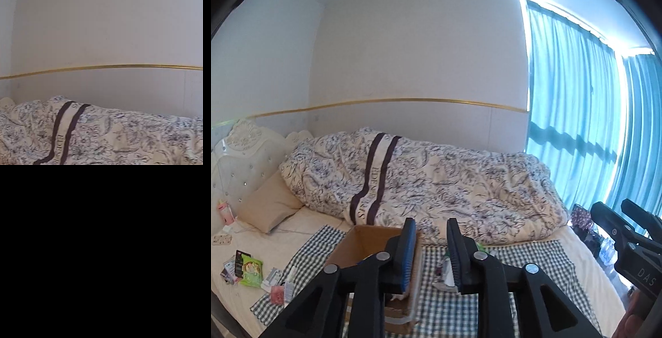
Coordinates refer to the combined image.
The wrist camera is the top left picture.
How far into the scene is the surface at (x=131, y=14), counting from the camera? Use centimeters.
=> About 140 centimeters.
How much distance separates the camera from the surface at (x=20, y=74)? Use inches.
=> About 71 inches.
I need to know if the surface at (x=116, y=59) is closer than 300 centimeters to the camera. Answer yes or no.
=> Yes.
